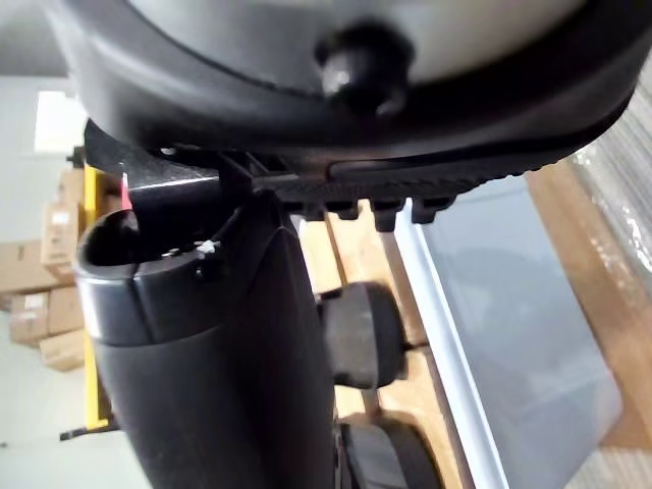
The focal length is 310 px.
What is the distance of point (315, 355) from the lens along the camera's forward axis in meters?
0.077

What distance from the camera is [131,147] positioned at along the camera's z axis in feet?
0.205

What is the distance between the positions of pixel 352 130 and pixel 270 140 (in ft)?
0.050

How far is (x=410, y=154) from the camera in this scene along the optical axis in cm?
6.2

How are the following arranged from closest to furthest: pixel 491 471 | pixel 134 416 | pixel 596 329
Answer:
pixel 134 416 < pixel 491 471 < pixel 596 329

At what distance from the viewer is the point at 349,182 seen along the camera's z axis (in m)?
0.072

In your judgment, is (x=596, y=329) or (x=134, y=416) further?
(x=596, y=329)

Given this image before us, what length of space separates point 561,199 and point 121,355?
2.238 ft

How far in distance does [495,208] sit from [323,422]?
1.512 ft

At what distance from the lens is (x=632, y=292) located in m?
0.556

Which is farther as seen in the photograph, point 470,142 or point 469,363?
point 469,363

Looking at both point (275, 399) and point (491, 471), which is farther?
point (491, 471)

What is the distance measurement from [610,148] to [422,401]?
0.595 meters

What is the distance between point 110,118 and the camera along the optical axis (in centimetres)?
5.7

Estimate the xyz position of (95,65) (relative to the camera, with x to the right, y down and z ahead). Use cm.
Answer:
(-3.8, -2.9, 4.9)

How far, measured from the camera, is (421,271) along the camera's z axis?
343 millimetres

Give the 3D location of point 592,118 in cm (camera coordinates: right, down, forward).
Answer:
(5.3, -2.6, 6.2)

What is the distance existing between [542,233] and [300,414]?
1.864ft

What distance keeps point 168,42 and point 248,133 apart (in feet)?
0.056

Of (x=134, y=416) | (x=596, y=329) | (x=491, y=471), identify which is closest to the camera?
(x=134, y=416)

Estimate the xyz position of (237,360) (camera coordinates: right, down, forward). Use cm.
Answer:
(-1.7, 2.0, 5.5)

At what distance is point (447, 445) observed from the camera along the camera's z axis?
0.339 metres

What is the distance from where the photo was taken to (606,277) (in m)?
0.543
